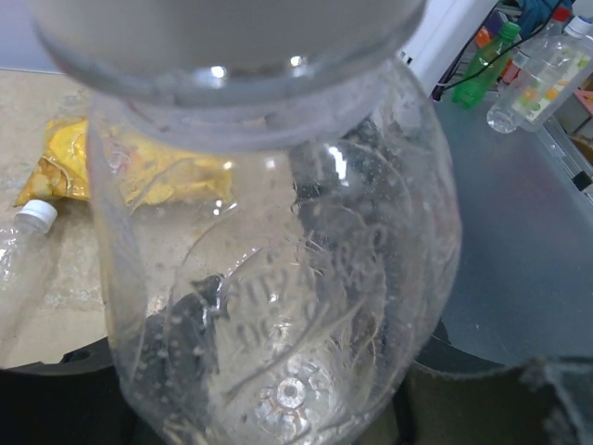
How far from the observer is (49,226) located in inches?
15.12

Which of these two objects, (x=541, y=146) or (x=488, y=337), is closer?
(x=488, y=337)

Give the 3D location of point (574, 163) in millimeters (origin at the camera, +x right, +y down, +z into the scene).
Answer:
(535, -121, 701)

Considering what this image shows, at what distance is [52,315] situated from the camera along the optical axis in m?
0.358

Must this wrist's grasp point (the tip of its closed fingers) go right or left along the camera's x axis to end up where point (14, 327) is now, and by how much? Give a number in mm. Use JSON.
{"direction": "left", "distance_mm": 269}

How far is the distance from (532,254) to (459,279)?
15.2 cm

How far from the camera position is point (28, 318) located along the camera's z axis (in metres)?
0.351

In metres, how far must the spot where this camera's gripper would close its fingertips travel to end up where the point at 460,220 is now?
0.476

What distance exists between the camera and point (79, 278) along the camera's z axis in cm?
38.4

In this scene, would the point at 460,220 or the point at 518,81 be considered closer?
the point at 460,220

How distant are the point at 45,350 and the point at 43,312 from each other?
40mm

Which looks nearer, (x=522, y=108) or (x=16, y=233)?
(x=16, y=233)

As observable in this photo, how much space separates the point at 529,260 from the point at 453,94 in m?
0.386

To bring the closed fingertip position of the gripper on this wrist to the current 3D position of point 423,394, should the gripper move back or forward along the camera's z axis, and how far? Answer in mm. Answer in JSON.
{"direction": "back", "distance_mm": 95}

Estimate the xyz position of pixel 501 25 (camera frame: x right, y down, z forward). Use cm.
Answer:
(39.9, -40.0, 71.5)

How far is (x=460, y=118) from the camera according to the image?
2.362 ft

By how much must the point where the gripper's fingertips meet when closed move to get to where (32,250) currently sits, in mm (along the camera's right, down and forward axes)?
(-281, 3, 235)

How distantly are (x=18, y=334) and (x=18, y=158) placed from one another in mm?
236

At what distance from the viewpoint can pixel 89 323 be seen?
14.23 inches

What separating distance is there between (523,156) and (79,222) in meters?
0.752

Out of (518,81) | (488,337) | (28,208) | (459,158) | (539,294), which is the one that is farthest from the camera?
(518,81)

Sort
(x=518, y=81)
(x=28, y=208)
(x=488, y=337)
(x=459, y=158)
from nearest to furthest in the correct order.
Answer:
(x=28, y=208)
(x=488, y=337)
(x=459, y=158)
(x=518, y=81)

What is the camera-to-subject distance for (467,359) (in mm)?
72

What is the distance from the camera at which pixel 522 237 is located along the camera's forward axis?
0.561 m

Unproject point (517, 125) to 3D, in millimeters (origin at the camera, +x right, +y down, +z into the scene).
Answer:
(440, -204, 732)

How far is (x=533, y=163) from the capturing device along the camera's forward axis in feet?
2.255

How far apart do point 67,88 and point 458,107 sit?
0.710m
